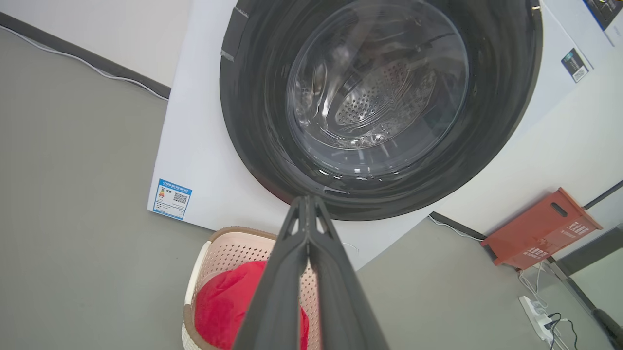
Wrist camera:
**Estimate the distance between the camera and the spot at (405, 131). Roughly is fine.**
About 44 centimetres

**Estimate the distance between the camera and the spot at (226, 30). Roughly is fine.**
About 31 centimetres

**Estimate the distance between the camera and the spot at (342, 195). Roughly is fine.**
About 45 centimetres

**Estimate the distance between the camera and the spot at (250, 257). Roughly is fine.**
About 49 centimetres

